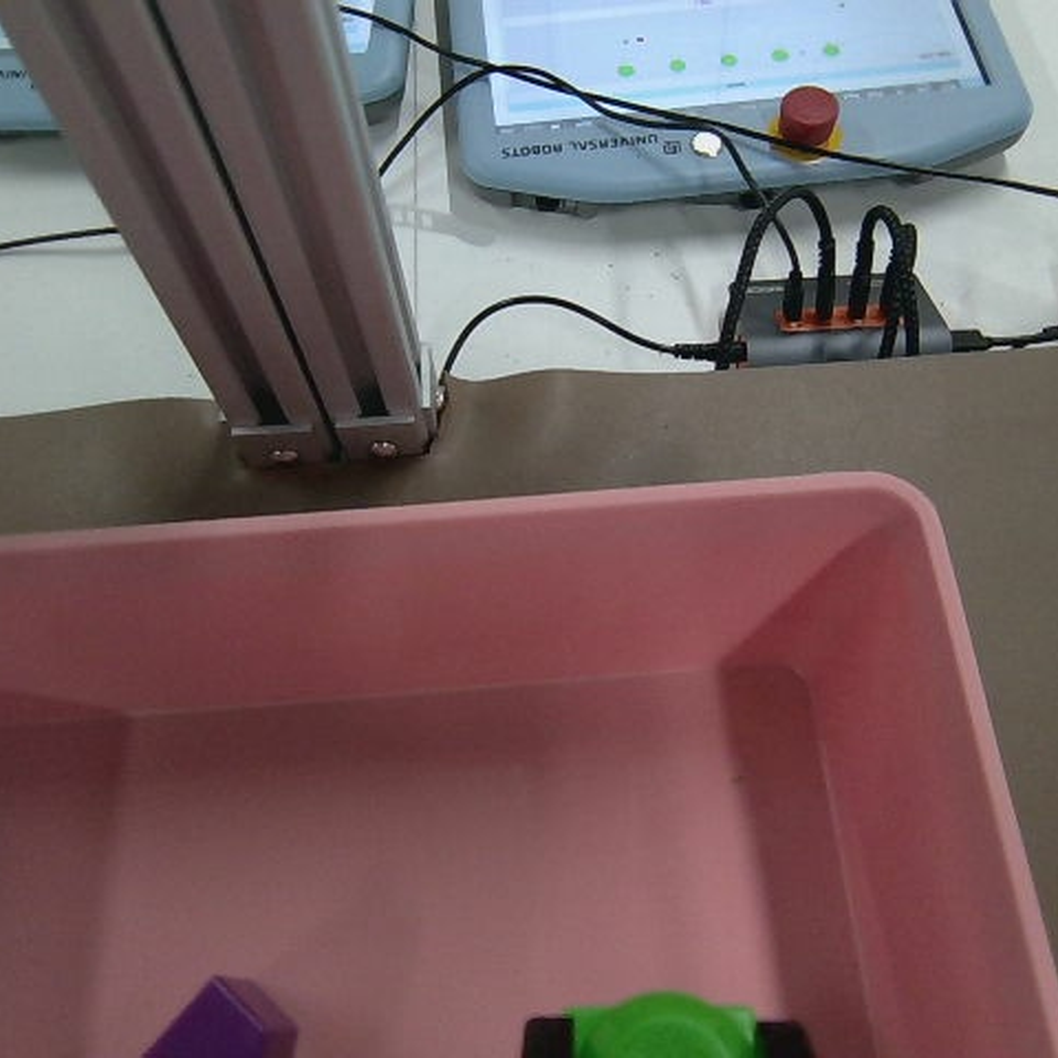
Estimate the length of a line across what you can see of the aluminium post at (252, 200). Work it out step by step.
Real size: about 6.9 cm
Opposite edges: (138, 264), (368, 136)
Apparent size = sqrt((368 - 138)^2 + (264 - 136)^2) = 263 px
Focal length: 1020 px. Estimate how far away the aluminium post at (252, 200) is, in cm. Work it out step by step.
Distance = focal length * real size / apparent size = 1020 * 6.9 / 263 = 26.8 cm
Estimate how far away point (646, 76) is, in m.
0.547
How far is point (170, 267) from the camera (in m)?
0.261
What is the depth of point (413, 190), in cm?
55.5
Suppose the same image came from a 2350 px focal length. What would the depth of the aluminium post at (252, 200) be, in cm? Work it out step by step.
Distance = focal length * real size / apparent size = 2350 * 6.9 / 263 = 61.7 cm
